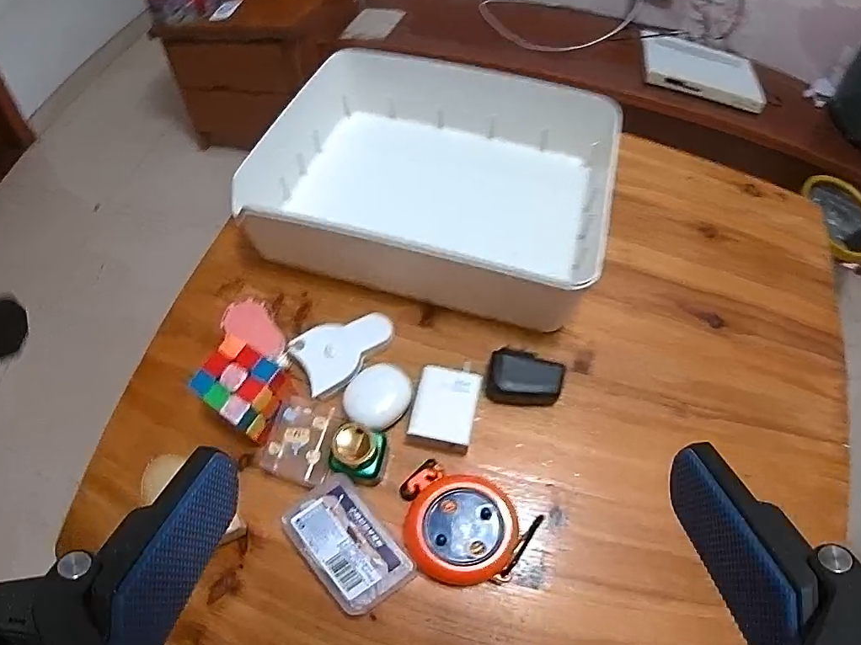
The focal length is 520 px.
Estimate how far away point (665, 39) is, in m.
1.171
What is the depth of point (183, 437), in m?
0.366
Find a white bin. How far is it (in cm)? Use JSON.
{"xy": [446, 185], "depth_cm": 51.1}
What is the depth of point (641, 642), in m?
0.295
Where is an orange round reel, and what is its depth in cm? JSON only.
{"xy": [459, 535], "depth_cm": 30.9}
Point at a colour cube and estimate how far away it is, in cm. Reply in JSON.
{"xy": [239, 382], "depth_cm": 34.0}
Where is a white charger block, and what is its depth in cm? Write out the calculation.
Pixel: (446, 397)
Edges: (436, 447), (452, 370)
Size in the image = sqrt((452 - 436)^2 + (447 - 370)^2) = 79 px
Real size: about 5.8 cm
Depth = focal length * real size / size in the image = 520 * 5.8 / 79 = 38.2 cm
